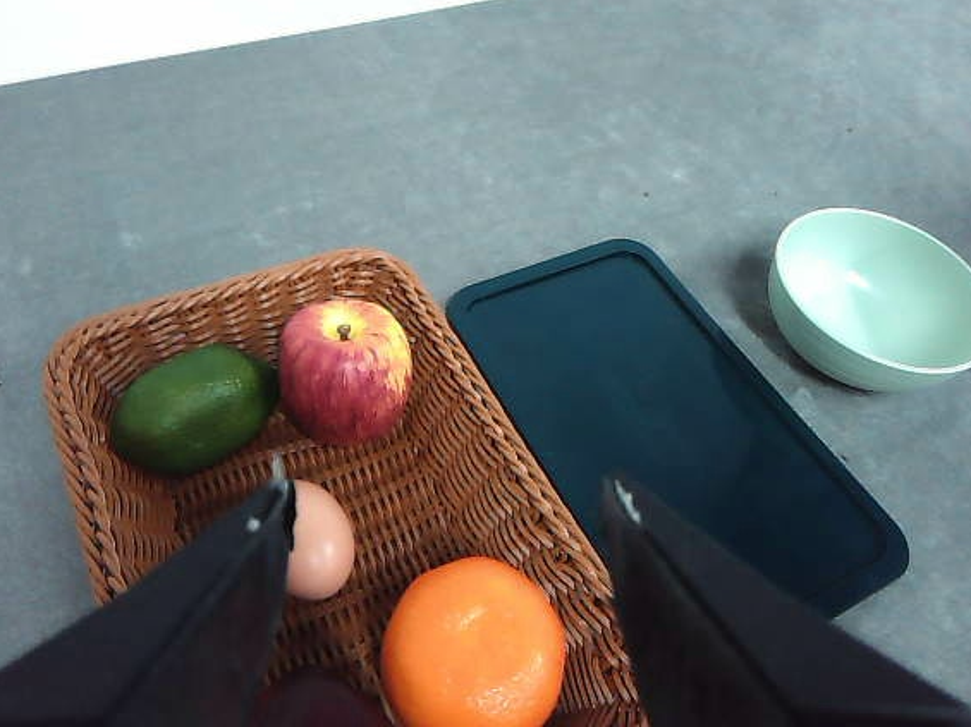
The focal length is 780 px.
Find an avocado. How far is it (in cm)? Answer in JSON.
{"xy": [195, 408], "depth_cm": 38.4}
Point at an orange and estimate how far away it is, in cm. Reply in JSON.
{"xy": [471, 647], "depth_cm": 31.5}
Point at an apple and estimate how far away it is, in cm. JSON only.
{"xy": [344, 372], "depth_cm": 38.6}
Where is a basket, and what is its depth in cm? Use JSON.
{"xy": [401, 289], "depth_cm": 45.0}
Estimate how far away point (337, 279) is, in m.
0.456
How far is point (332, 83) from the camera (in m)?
0.676
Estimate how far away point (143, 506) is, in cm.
38.0
